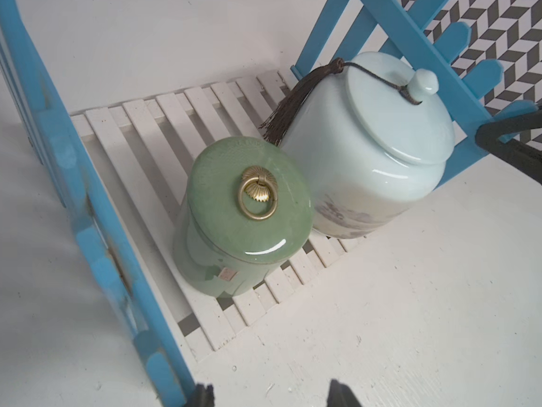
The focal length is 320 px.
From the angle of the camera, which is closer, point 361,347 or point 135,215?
point 135,215

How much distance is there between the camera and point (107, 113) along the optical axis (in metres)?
0.286

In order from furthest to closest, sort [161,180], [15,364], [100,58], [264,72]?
[264,72]
[100,58]
[161,180]
[15,364]

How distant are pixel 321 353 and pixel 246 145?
0.592ft

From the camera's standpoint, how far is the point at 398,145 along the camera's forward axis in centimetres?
23.4

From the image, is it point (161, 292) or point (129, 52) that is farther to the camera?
point (129, 52)

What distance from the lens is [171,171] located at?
11.05 inches

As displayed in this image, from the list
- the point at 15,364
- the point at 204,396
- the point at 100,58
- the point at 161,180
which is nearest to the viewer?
the point at 204,396

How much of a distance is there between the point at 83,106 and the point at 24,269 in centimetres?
14.7

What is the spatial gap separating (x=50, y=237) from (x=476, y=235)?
49.2 centimetres

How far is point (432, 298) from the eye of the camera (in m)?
0.358

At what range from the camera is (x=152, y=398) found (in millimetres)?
209

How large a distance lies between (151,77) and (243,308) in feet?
0.794

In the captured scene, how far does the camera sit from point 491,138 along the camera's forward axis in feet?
0.862

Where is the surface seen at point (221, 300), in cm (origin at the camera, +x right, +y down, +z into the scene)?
(-4.1, 7.5, 25.5)

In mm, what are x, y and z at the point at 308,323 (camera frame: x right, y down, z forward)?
(33, 101, 282)

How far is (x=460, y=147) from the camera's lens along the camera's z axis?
0.287 meters

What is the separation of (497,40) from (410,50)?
453 millimetres

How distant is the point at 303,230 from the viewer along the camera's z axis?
0.208 metres

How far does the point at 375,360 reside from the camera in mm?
294

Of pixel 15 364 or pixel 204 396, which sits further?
pixel 15 364

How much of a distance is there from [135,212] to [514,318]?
1.476 ft

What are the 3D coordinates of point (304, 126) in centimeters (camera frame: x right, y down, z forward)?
(2.8, -5.9, 26.6)
